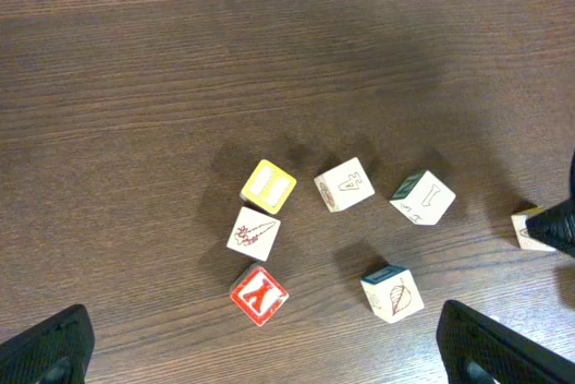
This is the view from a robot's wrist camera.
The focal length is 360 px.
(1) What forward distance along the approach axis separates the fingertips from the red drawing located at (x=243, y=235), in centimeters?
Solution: around 14.0cm
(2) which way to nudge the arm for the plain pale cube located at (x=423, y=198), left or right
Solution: right
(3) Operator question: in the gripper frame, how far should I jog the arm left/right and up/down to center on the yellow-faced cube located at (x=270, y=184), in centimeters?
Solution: right: 0.2cm, down: 3.1cm
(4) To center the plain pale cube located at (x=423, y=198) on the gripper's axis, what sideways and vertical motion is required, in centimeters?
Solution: right: 11.7cm, down: 4.5cm
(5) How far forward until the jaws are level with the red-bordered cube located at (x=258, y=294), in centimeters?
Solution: around 11.9cm
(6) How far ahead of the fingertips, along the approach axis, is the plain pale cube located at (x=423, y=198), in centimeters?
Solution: around 16.7cm
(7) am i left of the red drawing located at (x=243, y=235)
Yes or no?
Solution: no
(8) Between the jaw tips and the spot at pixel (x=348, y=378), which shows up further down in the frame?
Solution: the spot at pixel (x=348, y=378)
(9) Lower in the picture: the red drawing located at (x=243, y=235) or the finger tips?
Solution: the finger tips
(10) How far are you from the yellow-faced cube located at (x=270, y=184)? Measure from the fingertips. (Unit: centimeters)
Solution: around 16.2cm
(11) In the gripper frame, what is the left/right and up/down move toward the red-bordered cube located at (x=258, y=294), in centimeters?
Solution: left: 0.6cm, down: 9.5cm
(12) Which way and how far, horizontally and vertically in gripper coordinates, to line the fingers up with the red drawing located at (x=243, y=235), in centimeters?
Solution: left: 1.7cm, down: 6.0cm
